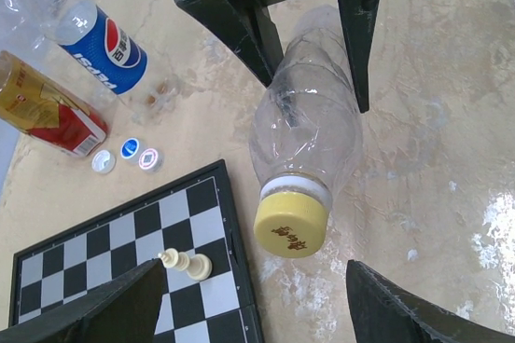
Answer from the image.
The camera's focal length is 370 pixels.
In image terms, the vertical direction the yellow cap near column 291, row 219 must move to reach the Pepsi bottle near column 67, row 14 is up.
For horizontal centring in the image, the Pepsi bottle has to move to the right.
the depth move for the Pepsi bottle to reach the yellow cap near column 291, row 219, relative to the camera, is closer
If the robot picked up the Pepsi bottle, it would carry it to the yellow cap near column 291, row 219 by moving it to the right in the frame.
